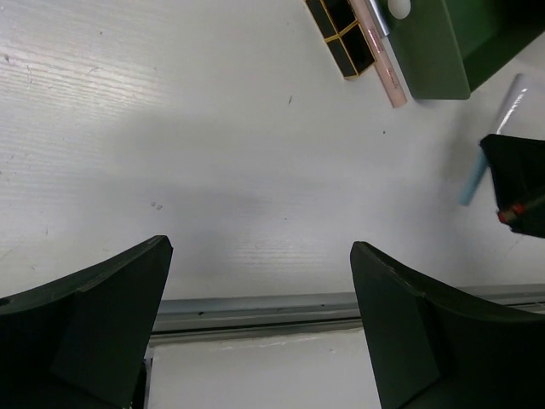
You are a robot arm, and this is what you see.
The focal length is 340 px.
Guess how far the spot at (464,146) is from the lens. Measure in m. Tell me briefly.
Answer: The spot at (464,146) is at a depth of 0.375m.
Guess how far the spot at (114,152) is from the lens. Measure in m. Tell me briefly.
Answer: The spot at (114,152) is at a depth of 0.244m.
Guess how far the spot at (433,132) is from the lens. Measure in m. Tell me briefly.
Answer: The spot at (433,132) is at a depth of 0.353m.
